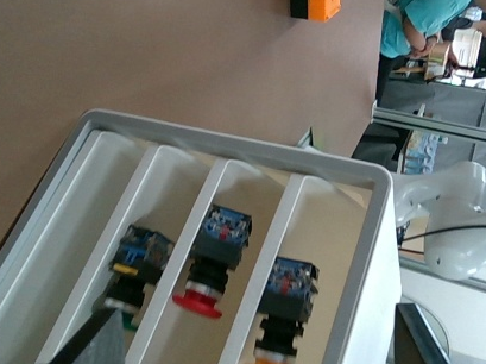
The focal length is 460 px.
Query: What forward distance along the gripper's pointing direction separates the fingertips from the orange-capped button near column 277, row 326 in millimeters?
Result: Roughly 137 millimetres.
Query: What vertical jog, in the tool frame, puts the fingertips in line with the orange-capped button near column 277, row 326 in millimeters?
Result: Target offset 73 millimetres down.
